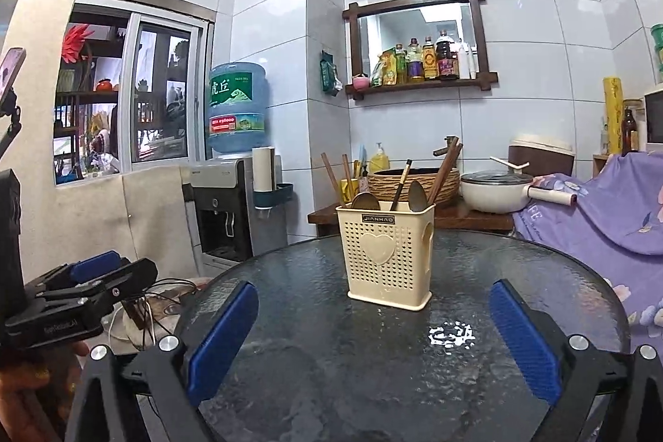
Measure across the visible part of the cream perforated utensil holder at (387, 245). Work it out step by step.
Actual size ≈ 16.8 cm
Opposite edges: (381, 304), (385, 202)
Size in the image = √((385 - 381)² + (304 - 202)²) = 102 px
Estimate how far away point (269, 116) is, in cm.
123.8
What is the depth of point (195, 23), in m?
1.03
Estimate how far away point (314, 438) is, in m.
0.19
